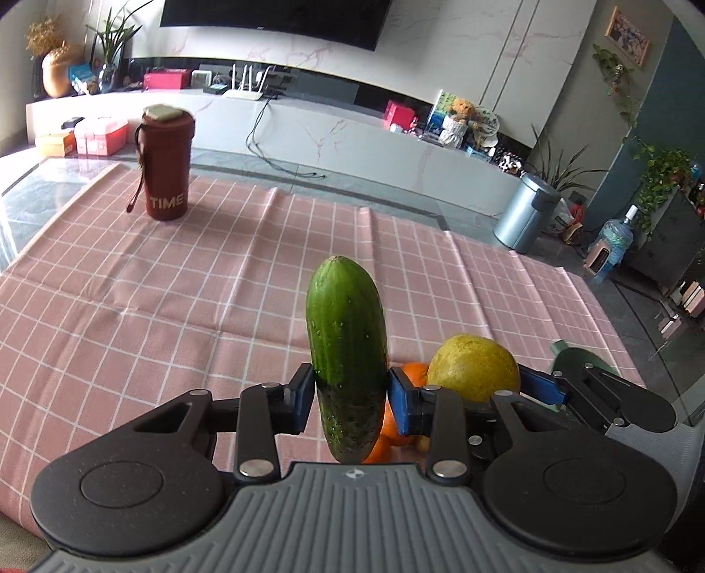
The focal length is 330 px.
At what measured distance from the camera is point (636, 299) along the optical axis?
6.434 ft

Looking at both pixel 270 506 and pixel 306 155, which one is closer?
pixel 270 506

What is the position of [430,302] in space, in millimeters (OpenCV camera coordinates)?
(112, 12, 473)

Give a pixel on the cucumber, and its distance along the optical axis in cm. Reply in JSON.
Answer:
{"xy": [347, 347], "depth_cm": 12.0}

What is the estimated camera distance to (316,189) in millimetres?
1507

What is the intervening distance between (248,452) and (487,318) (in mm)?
481

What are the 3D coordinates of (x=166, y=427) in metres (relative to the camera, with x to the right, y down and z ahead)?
(-0.053, 0.038, 0.077)

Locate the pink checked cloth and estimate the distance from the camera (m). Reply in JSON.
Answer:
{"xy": [176, 286], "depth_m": 0.359}

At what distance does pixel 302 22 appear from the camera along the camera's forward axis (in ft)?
4.05

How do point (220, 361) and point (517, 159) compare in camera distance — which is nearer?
point (220, 361)

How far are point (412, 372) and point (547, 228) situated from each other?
7.365ft

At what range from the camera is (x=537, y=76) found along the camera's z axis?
4.839 feet

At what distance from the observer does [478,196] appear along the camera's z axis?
1835mm

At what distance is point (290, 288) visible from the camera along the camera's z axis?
1.357 ft

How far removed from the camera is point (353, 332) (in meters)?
0.12

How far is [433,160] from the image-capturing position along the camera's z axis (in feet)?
5.52

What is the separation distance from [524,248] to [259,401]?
188.3 cm

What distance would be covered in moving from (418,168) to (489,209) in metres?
0.55

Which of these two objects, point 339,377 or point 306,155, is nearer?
point 339,377
